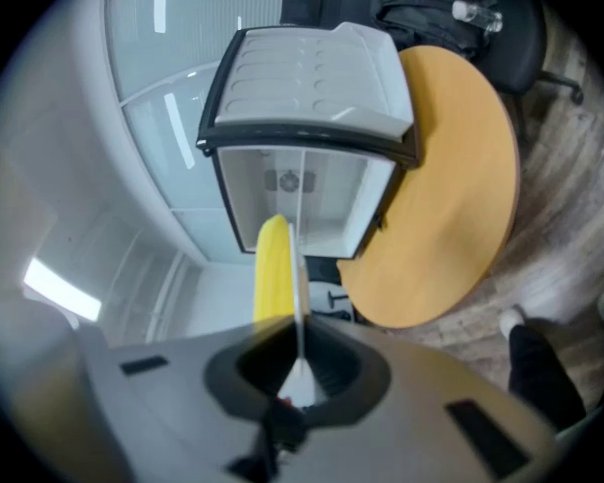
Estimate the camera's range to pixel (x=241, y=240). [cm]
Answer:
51 centimetres
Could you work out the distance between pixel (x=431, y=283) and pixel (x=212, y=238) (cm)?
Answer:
200 centimetres
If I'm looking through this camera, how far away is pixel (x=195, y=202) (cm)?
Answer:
125 centimetres
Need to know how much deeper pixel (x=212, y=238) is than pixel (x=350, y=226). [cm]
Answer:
114 centimetres
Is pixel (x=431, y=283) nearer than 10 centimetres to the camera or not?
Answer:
no
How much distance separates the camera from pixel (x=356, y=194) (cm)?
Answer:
50 centimetres
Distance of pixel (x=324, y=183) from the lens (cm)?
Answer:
55 centimetres
